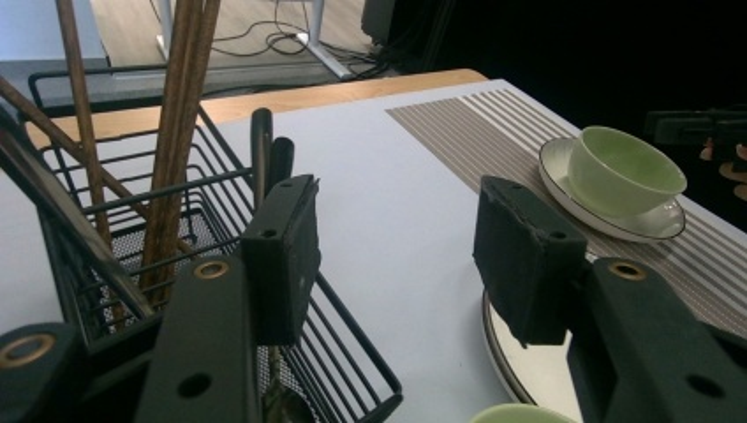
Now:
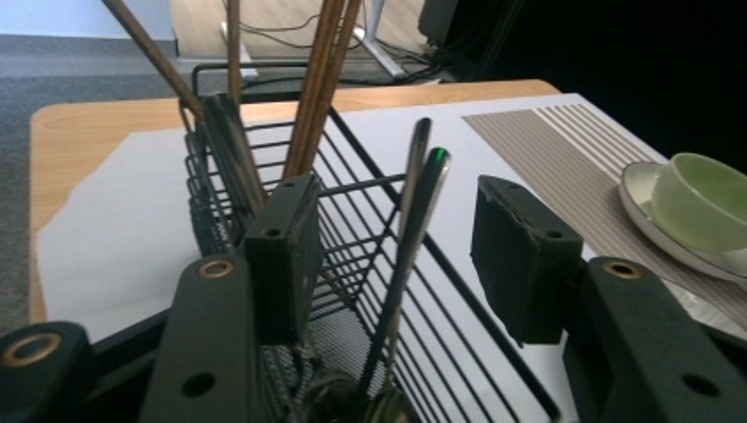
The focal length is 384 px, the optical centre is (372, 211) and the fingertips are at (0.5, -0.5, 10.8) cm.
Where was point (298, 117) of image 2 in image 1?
[163, 121]
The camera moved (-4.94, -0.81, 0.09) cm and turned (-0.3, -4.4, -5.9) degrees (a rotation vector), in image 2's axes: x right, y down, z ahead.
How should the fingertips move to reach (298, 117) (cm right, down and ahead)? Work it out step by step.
In image 1: (163, 121)
Lens distortion: small
Without the rotation = (163, 121) rotated by (0.3, 4.4, 5.9) degrees = (209, 103)
Disparity in x = 209 - 298 = -89 px
Pixels from centre = 209 - 372 = -163 px
Depth = (focal length * move right - pixels from centre * move ahead) / disparity = (384 * (-4.94) - (-163) * 0.09) / (-89) = (-1896.96 - (-14.67)) / (-89) = -1882.29 / (-89) = 21.1 cm
Right of the camera = (x - centre x) * depth / focal length = (298 - 372) * 21.1 / 384 = -4.1 cm
Down from the camera = (y - centre y) * depth / focal length = (117 - 211) * 21.1 / 384 = -5.2 cm
Offset = (right, down, depth) - fingertips = (-4.1, -5.2, 21.1) - (0.5, -0.5, 10.8) = (-4.6, -4.7, 10.3) cm
Between the fingers? no
